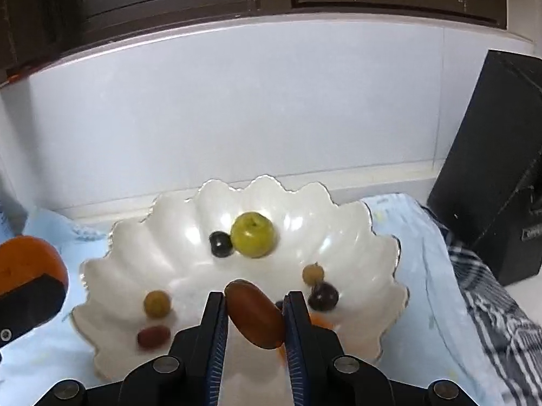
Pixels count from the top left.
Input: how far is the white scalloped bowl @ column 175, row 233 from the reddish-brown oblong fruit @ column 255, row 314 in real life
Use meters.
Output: About 0.274 m
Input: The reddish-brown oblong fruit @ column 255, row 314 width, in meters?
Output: About 0.016 m
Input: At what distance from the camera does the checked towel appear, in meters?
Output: About 0.215 m
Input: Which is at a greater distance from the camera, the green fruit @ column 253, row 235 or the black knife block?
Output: The green fruit
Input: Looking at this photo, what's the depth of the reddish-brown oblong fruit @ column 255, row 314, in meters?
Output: About 0.112 m
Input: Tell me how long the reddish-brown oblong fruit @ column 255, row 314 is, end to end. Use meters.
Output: About 0.030 m
